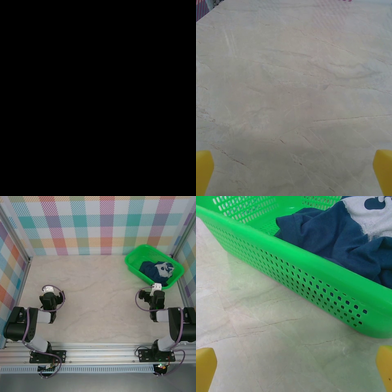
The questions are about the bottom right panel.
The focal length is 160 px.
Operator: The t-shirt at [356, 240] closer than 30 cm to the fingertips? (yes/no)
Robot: yes
